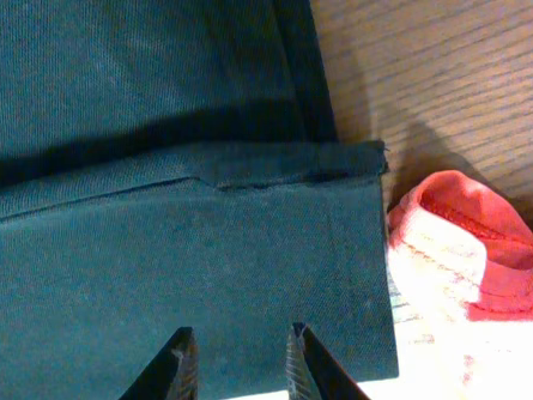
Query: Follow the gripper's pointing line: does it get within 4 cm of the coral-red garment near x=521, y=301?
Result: Nope
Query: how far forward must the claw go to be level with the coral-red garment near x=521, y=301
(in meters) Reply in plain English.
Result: To be level with the coral-red garment near x=521, y=301, the gripper must still advance 0.030 m.
